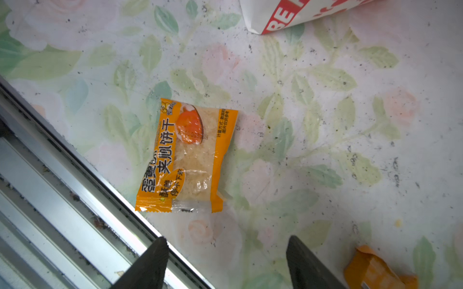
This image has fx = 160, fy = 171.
Should the yellow-orange packet at pixel (x=179, y=186) go down or up in the frame in order to reach the orange snack packet at pixel (x=369, y=273)?
down

Say right or left: where are the gripper jaws relative to the orange snack packet at pixel (x=369, y=273) in the photo?
left

In relation to the yellow-orange packet at pixel (x=179, y=186), is the orange snack packet at pixel (x=369, y=273) right or left in the image?
right

